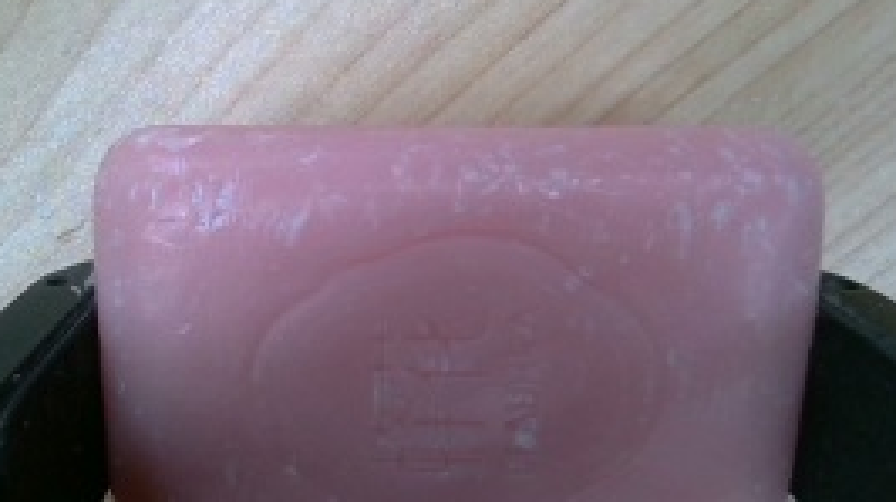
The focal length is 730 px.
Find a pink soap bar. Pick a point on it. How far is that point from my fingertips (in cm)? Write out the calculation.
Where the fingertips would meet: pixel (423, 335), depth: about 11.4 cm
Pink soap bar: pixel (456, 328), depth: about 6.9 cm
Forward = object depth - fingertip depth = 6.9 - 11.4 = -4.5 cm
Right of the fingertips: about -0.1 cm
Down from the fingertips: about -0.4 cm
Total distance = sqrt(forward^2 + right^2 + down^2) = sqrt((-4.5)^2 + (-0.1)^2 + (-0.4)^2) = 4.5 cm
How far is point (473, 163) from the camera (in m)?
0.068
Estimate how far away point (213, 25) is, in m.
0.099
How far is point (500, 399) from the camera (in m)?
0.070
